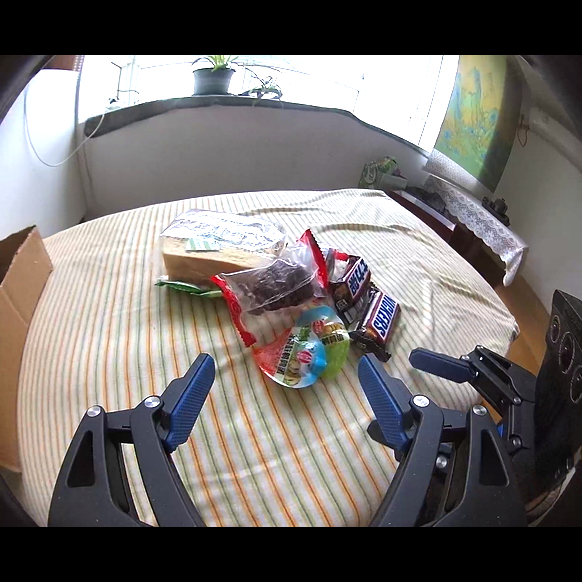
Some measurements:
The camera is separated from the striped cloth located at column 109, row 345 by 12.7 cm.
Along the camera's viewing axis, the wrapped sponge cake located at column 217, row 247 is 17.5 cm out.
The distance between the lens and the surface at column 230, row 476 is 9.1 cm.
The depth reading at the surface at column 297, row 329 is 14.7 cm.
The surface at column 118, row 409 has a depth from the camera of 9.9 cm.
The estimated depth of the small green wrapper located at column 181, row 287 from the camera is 16.2 cm.
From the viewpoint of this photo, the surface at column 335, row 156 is 73.5 cm away.
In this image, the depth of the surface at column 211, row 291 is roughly 16.2 cm.
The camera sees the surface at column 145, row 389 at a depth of 11.5 cm.
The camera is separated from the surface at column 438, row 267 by 28.4 cm.
